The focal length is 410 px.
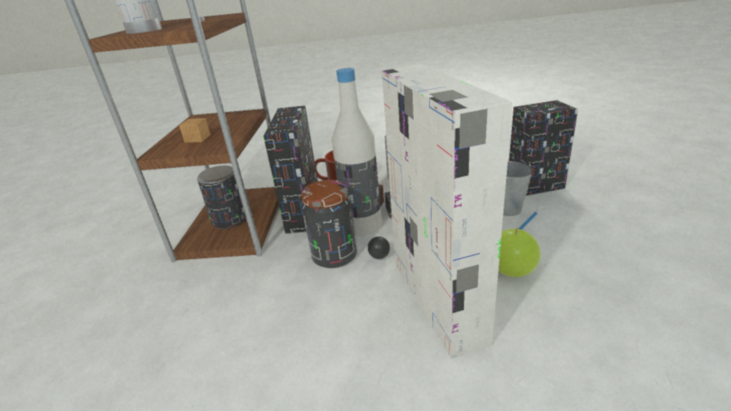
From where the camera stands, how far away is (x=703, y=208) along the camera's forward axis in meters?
0.766

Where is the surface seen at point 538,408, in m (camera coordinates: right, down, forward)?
(0.192, 0.227, 0.461)

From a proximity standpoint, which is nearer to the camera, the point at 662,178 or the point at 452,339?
the point at 452,339

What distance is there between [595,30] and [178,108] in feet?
7.631

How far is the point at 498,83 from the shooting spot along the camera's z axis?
1628mm

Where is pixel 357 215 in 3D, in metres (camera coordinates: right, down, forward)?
(-0.014, 0.019, 0.769)

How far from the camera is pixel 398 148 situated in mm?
547

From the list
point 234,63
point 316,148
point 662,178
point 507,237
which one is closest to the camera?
point 507,237

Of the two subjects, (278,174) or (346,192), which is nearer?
(346,192)

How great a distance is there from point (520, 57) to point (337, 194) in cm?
170.0

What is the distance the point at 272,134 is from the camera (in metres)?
0.721

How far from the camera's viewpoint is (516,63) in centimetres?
189.8

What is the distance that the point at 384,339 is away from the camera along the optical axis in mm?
566

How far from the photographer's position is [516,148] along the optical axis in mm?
854

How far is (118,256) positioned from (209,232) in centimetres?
17.8

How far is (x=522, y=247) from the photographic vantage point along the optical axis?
0.612 meters

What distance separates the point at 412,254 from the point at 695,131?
948mm
